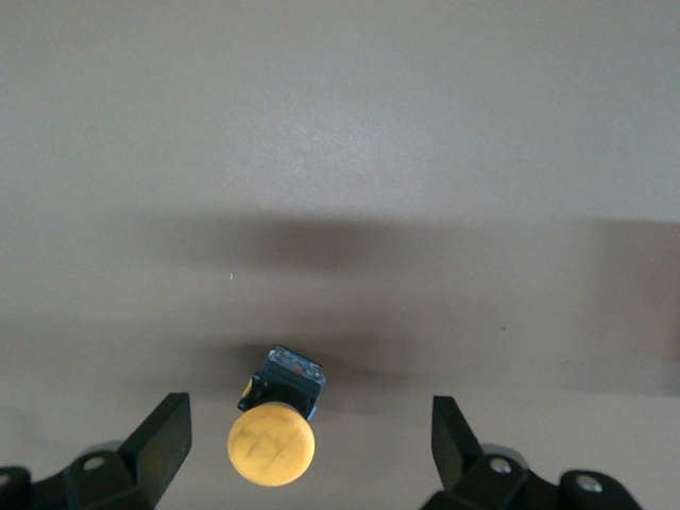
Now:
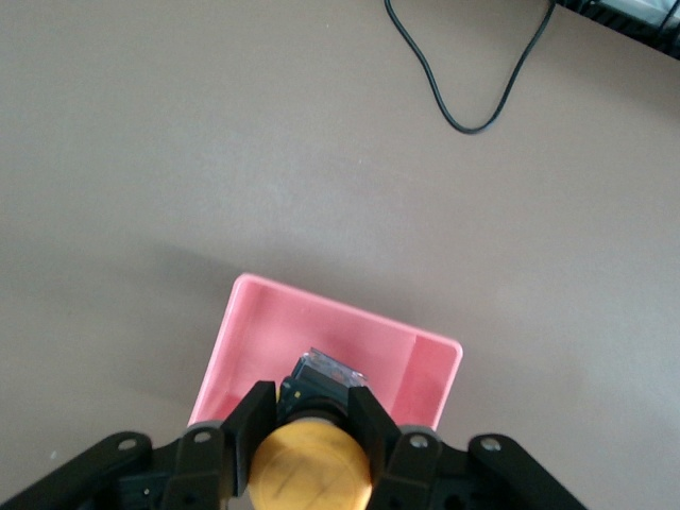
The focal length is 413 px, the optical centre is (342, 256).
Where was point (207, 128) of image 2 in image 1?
[626, 61]
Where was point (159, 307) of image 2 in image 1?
[604, 295]
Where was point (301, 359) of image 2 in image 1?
moved
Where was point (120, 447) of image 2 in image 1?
on the gripper
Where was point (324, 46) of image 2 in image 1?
out of view
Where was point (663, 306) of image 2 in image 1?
out of view
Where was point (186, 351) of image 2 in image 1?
[642, 335]
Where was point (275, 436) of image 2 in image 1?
moved
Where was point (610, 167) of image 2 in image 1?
out of view
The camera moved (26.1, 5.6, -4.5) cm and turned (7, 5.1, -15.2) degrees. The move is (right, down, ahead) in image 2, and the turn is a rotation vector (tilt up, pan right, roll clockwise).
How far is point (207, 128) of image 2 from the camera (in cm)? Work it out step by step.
In image 1: (626, 61)
Lens distortion: small
Without the rotation = (626, 61) rotated by (-7, -5.1, 15.2) degrees = (597, 196)
Disparity in x = 597 − 207 = 390 px
Pixels from centre = 597 − 342 = 255 px
Depth = (focal length × move right − pixels from centre × move ahead) / disparity = (413 × 26.1 − 255 × (-4.5)) / 390 = (10779.3 − (-1147.5)) / 390 = 11926.8 / 390 = 30.6 cm
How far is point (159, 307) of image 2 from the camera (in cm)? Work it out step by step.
In image 1: (604, 295)
Lens distortion: small
Without the rotation = (604, 295) rotated by (-7, -5.1, 15.2) degrees = (537, 405)
Disparity in x = 537 − 159 = 378 px
Pixels from centre = 537 − 342 = 195 px
Depth = (focal length × move right − pixels from centre × move ahead) / disparity = (413 × 26.1 − 195 × (-4.5)) / 378 = (10779.3 − (-877.5)) / 378 = 11656.8 / 378 = 30.8 cm
